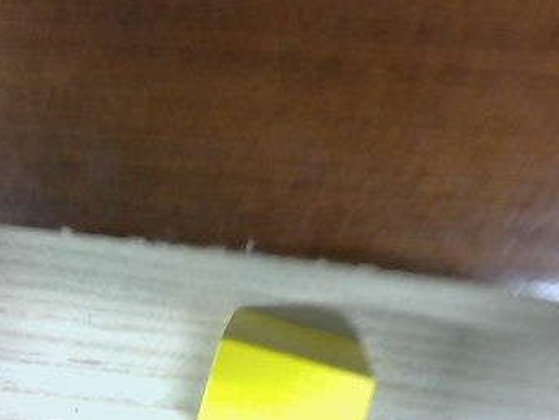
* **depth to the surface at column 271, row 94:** 0.197 meters.
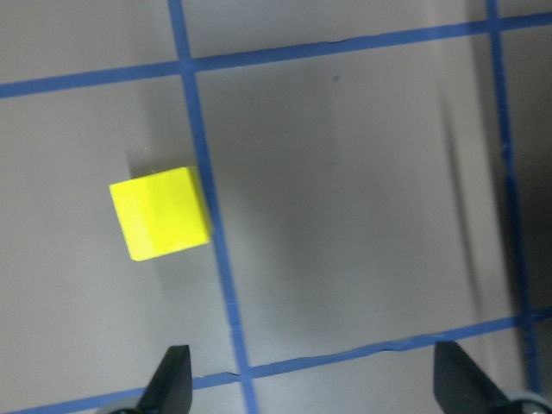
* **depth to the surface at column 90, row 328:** 0.310 meters.
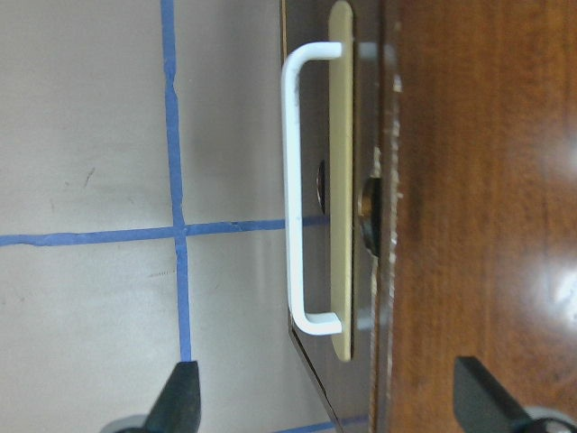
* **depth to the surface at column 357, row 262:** 0.230 meters.
